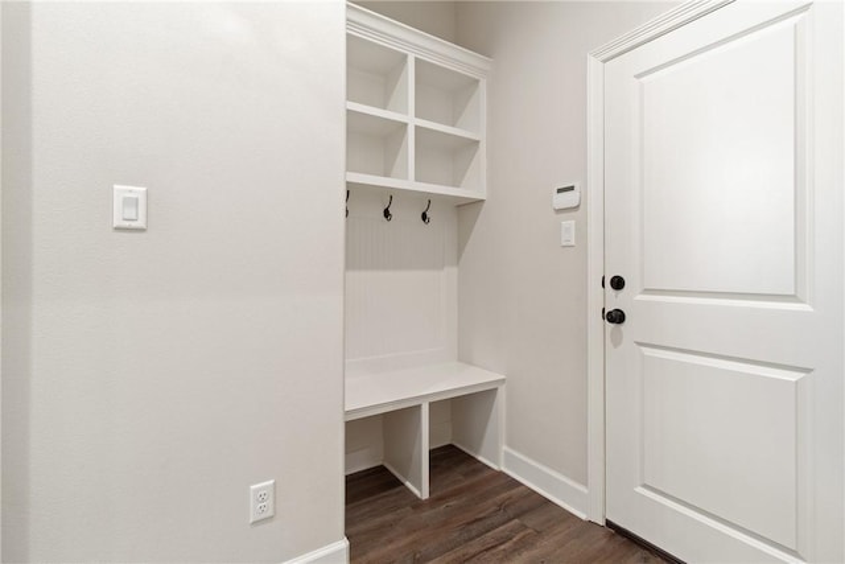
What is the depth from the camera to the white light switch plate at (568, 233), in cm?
182.6
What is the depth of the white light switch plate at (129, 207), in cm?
110.6
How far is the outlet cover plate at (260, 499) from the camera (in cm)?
130.8
